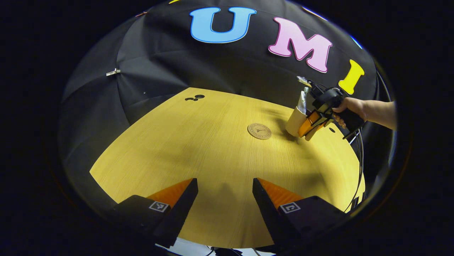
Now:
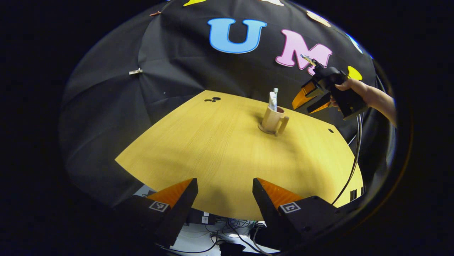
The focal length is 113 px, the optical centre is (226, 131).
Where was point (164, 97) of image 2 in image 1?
[144, 97]
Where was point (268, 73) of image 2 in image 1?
[260, 64]
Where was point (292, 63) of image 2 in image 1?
[288, 53]
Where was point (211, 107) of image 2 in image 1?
[193, 105]
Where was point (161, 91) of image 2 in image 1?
[141, 91]
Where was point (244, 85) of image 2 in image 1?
[233, 79]
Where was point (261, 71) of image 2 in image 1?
[251, 62]
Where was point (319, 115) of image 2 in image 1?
hidden
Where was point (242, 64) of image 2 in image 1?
[228, 55]
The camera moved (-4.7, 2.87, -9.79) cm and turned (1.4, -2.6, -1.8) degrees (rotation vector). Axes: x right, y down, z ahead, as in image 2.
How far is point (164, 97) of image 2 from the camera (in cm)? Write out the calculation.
In image 1: (144, 97)
Lens distortion: too large to triangulate
Estimated depth ~ 65.6 cm
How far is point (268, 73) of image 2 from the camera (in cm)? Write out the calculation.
In image 1: (260, 64)
Lens distortion: too large to triangulate
Estimated depth ~ 56.6 cm
